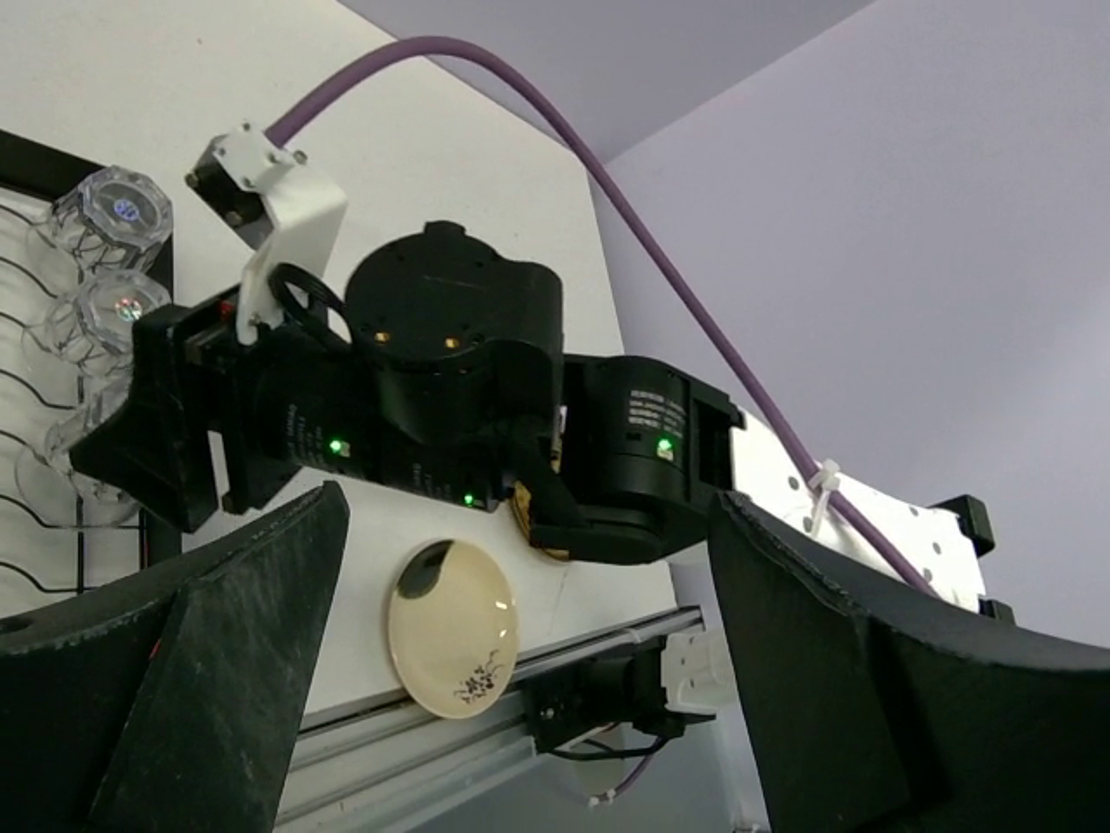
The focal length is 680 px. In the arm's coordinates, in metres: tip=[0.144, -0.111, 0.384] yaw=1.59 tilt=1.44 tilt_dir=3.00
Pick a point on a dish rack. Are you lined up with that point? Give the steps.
Dish rack: pixel (47, 563)
Spot straight below the gripper: left of the picture
Error right in the picture ≈ 0.005 m
Error up in the picture ≈ 0.048 m
Picture right, in the arm's axes = (cos(yaw), sin(yaw)) = (cos(1.59), sin(1.59)) = (-0.019, 1.000)
Picture up, in the arm's axes = (-sin(yaw), cos(yaw)) = (-1.000, -0.019)
Move = error right * picture right + error up * picture up = 0.005 * (-0.019, 1.000) + 0.048 * (-1.000, -0.019) = (-0.048, 0.004) m
Target = tip + move = (0.144, -0.111) + (-0.048, 0.004) = (0.096, -0.107) m
Length of the move = sqrt((-0.048)^2 + 0.004^2) = 0.048 m
Lined up (within 0.02 m)? 0.048 >= 0.02, so no
